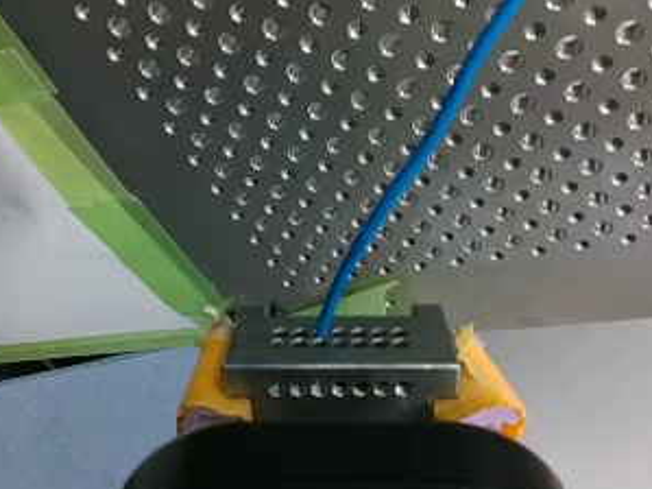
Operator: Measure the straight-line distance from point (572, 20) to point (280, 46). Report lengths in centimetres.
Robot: approx 10.7 centimetres
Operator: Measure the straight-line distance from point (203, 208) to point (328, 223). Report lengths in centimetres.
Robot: approx 6.6 centimetres
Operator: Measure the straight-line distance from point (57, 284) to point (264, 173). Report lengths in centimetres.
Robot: approx 19.9 centimetres
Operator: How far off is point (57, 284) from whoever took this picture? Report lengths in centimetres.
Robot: Roughly 43.5 centimetres.
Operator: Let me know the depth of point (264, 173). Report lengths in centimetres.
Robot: That's 31.6 centimetres.
